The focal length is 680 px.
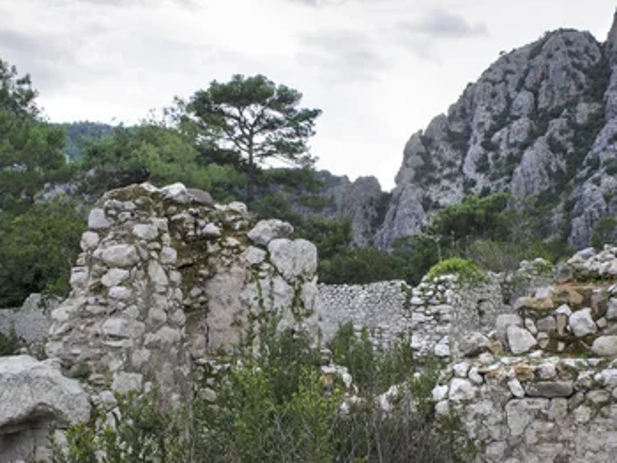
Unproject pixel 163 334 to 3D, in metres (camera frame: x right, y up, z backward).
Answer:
(-1.30, -0.93, -6.08)

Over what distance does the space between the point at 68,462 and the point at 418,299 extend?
1475 centimetres

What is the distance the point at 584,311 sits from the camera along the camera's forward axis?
17.7 feet

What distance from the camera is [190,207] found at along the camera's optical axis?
6.73 metres

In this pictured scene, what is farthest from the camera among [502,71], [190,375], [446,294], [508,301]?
[502,71]

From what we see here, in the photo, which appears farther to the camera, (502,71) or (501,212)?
(502,71)

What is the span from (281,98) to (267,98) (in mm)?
663

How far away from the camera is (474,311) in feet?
60.5

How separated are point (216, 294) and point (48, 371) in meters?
2.08

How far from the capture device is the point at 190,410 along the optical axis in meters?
4.62

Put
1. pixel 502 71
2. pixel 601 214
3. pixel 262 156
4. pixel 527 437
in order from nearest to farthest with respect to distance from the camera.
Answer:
pixel 527 437, pixel 262 156, pixel 601 214, pixel 502 71

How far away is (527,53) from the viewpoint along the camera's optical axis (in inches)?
2726

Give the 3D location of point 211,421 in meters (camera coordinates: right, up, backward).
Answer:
(-0.56, -1.10, -3.88)

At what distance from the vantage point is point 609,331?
533 centimetres

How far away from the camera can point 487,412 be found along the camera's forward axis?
16.3 ft

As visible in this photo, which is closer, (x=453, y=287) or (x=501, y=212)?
(x=453, y=287)

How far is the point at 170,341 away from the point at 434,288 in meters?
12.4

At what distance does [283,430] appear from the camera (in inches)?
144

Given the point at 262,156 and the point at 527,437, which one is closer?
the point at 527,437

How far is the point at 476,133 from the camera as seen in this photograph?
6352 cm

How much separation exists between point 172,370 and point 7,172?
20.7 meters

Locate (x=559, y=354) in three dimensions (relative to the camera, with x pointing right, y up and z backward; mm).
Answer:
(1946, -957, -5307)

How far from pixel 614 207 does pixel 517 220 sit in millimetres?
14079
